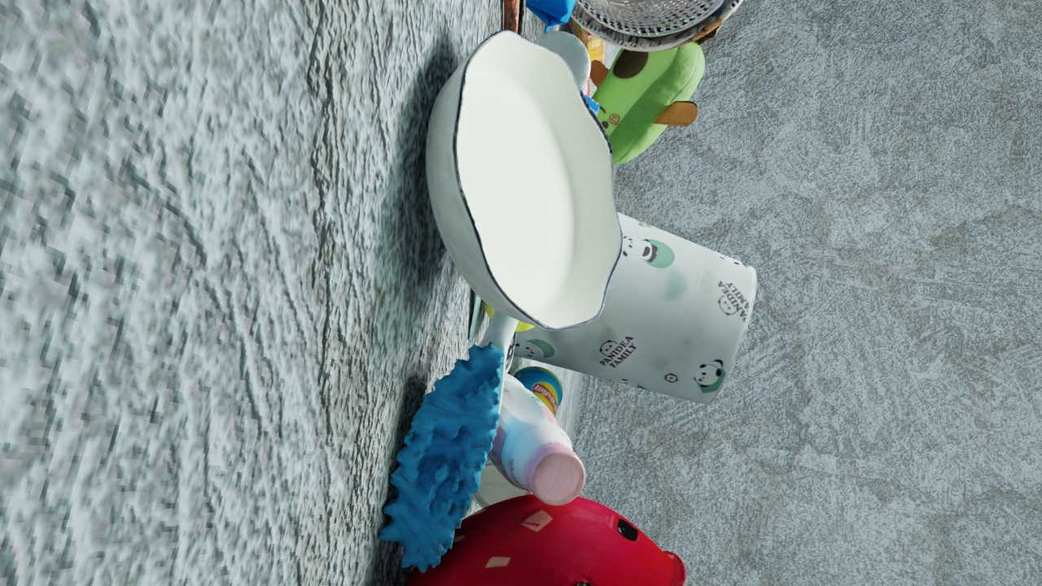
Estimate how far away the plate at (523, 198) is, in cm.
52.2
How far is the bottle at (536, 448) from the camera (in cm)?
60.4
